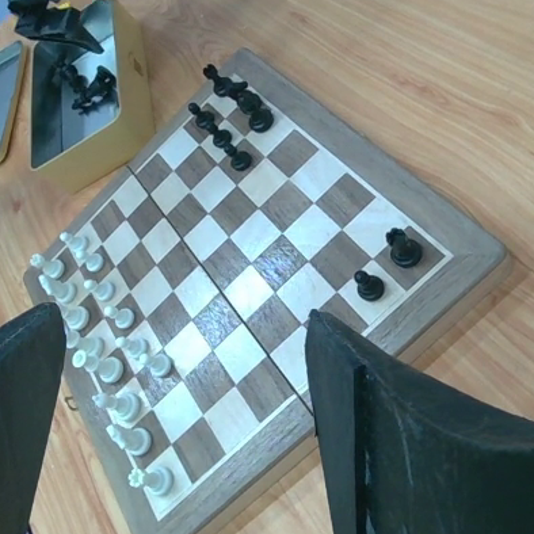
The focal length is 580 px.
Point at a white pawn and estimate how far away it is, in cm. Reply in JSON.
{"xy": [153, 480], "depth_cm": 36.6}
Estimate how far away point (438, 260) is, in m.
0.33
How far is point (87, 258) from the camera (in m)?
0.48
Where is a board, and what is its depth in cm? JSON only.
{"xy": [233, 247], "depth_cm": 41.8}
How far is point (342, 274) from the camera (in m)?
0.36
